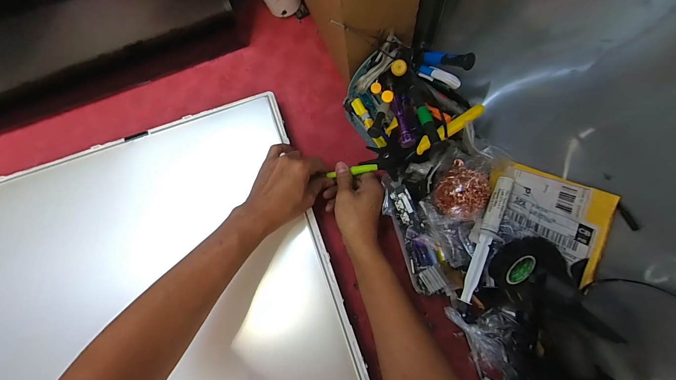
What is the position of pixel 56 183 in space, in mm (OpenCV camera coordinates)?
(-482, -11, 511)

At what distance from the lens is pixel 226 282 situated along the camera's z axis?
1.074ft

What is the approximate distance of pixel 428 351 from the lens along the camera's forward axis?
349 mm

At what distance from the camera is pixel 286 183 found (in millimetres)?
369

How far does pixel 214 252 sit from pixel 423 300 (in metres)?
0.28

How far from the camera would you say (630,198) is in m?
0.31

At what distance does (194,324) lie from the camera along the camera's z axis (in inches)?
11.85

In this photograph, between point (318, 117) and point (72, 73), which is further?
point (72, 73)

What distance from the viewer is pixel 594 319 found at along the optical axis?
0.29 meters

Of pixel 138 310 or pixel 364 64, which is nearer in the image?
pixel 138 310

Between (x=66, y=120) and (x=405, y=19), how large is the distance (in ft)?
1.86

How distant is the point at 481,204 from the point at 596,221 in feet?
0.33

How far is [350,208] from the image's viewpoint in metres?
0.38

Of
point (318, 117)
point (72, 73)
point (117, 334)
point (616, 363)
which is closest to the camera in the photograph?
point (117, 334)

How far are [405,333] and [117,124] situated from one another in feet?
1.81

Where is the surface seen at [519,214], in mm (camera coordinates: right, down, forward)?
(210, 28, 345)

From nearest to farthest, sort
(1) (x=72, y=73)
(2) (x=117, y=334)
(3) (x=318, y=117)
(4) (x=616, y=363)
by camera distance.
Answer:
(2) (x=117, y=334), (4) (x=616, y=363), (3) (x=318, y=117), (1) (x=72, y=73)

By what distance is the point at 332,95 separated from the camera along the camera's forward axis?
497 mm

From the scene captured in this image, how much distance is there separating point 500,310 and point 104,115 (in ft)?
2.22

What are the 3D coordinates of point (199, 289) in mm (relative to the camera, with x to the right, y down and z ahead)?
(-140, 101, 303)

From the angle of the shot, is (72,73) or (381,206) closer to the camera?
(381,206)

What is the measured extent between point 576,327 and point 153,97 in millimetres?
653

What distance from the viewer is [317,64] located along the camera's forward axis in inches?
20.23
